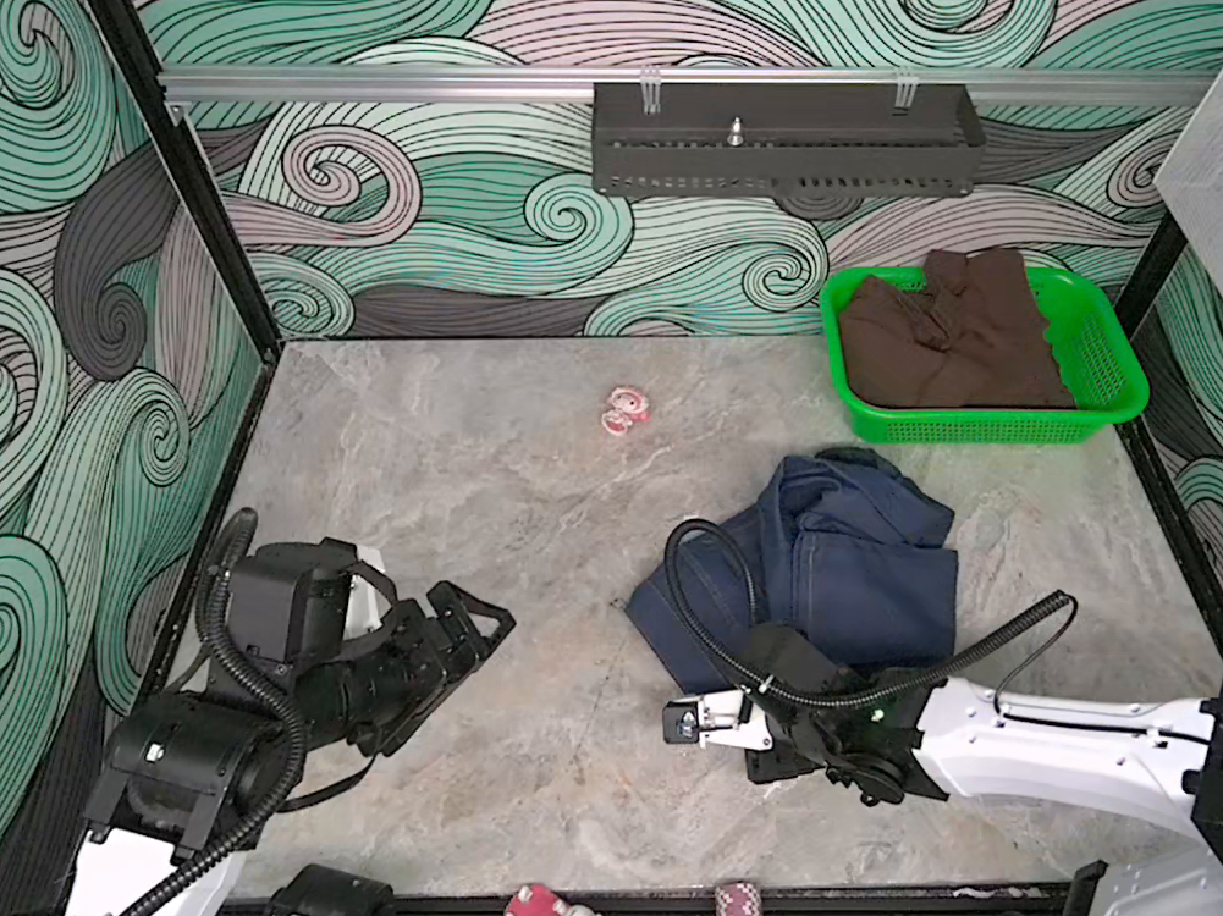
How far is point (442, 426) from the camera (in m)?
1.145
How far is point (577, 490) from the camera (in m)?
1.085
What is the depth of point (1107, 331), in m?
1.155
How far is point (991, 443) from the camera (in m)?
1.119
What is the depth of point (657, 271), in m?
1.211
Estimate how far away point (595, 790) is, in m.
0.849
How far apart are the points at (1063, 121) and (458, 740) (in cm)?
96.4
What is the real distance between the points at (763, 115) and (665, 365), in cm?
37.2
